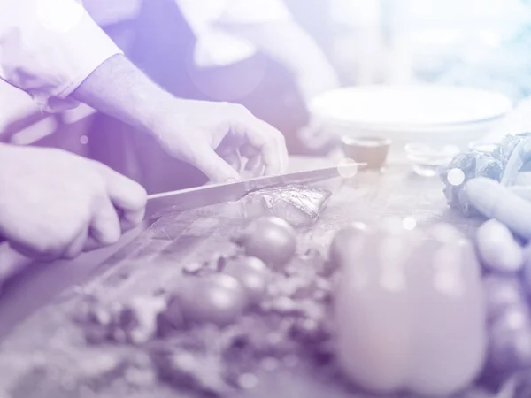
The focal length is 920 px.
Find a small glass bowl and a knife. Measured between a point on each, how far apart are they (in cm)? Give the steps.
Small glass bowl: at (429, 156), depth ≈ 109.0 cm
Knife: at (242, 187), depth ≈ 100.2 cm
Gap in the image plane ≈ 22.3 cm
Depth gap = 109.0 − 100.2 = 8.8 cm
Distance = √(gap in the image plane² + depth gap²) = √(22.3² + 8.8²) = 24.0 cm
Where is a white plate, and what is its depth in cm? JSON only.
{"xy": [410, 106], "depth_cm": 110.1}
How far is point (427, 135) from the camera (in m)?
1.05
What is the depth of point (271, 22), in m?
1.07
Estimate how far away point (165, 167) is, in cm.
109.0
